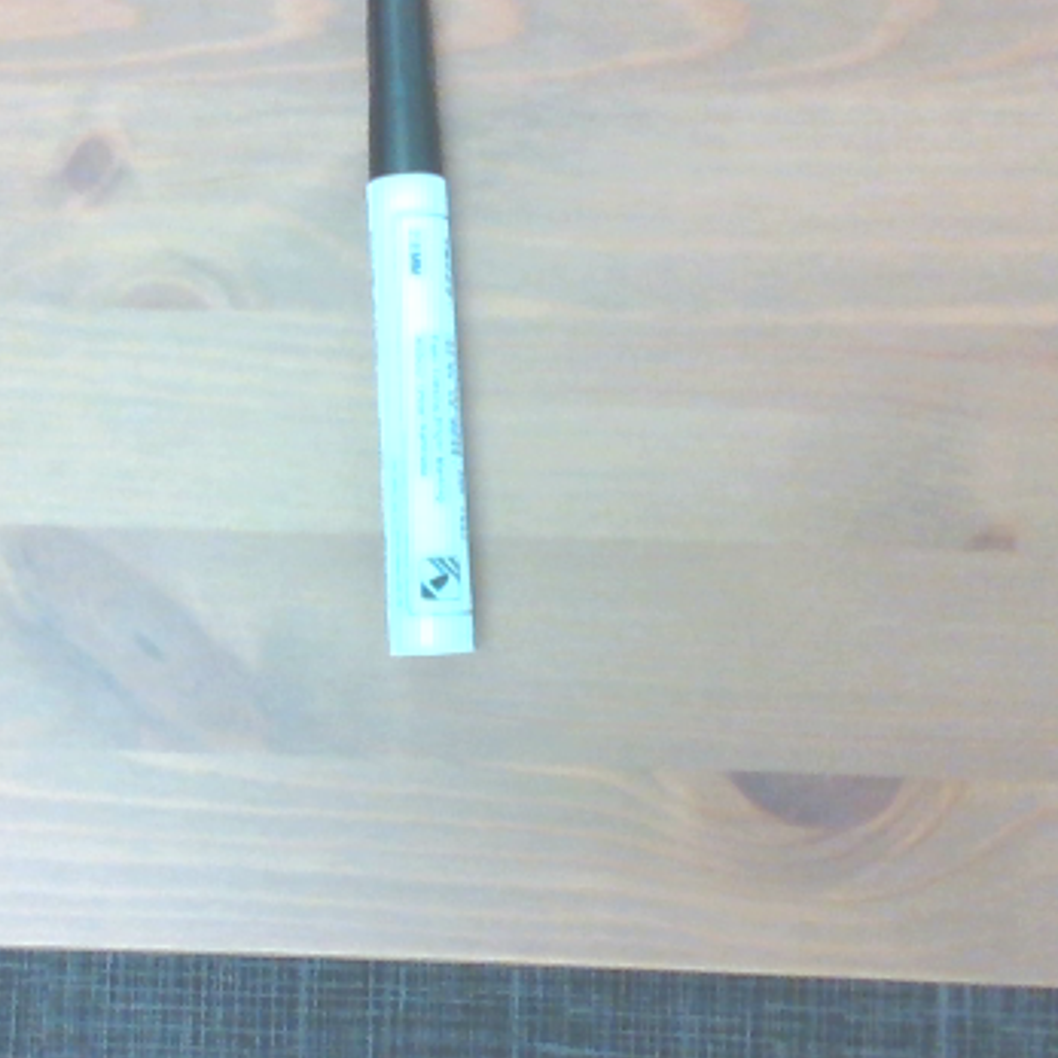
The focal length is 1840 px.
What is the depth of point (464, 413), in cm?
37.5
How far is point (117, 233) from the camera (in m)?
0.378
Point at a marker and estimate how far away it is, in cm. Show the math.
Location: (428, 519)
Endpoints: (376, 319), (452, 315)
Size in pixels = sqrt((452 - 376)**2 + (319 - 315)**2) = 76 px
Actual size ~ 1.5 cm
Depth = focal length * actual size / size in pixels = 1840 * 1.5 / 76 = 36.3 cm
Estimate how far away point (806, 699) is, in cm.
37.2
